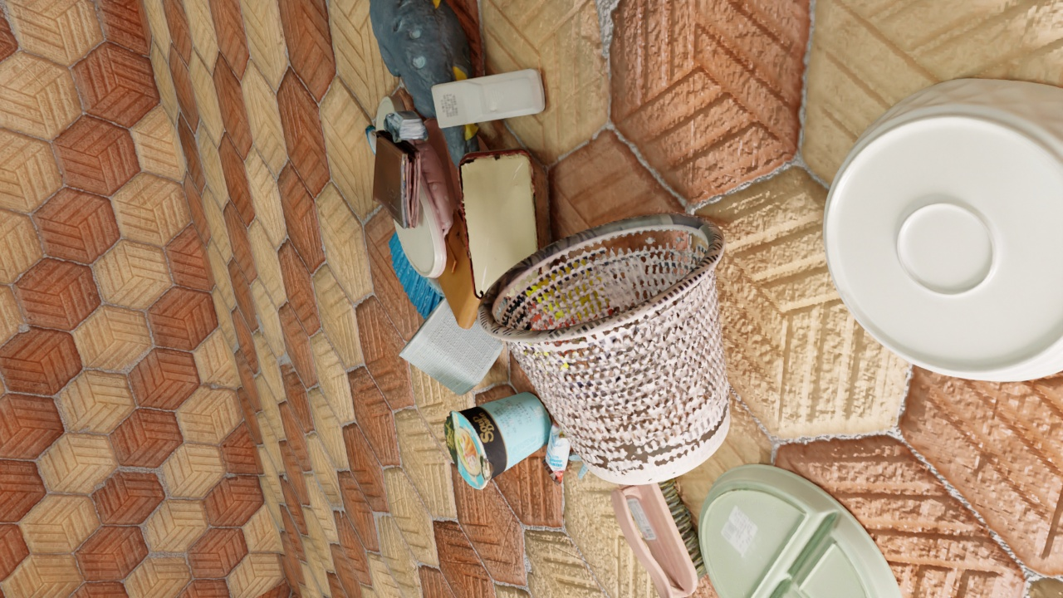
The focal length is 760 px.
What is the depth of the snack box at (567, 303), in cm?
84.5
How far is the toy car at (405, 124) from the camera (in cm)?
95.8
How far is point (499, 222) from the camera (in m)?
0.840
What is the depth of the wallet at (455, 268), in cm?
100.7
